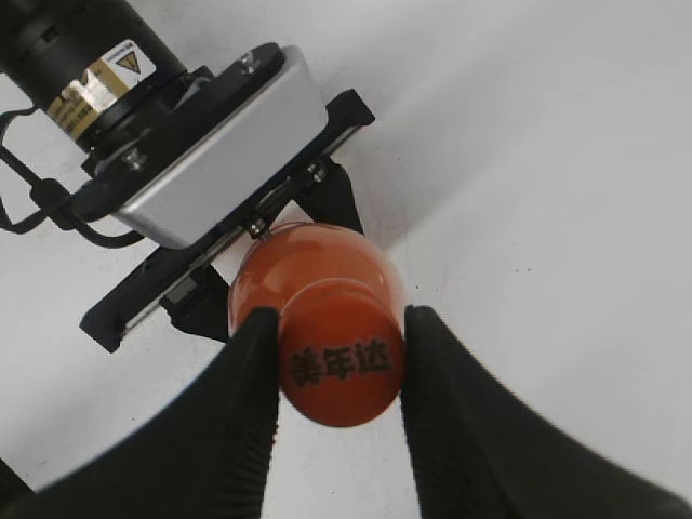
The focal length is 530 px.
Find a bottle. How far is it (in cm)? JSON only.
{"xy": [332, 285], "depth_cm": 12.1}
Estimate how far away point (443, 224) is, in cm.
36.1
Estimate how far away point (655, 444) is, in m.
0.386
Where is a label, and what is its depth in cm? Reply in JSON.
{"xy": [123, 67], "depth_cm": 19.5}
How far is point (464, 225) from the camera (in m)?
0.363
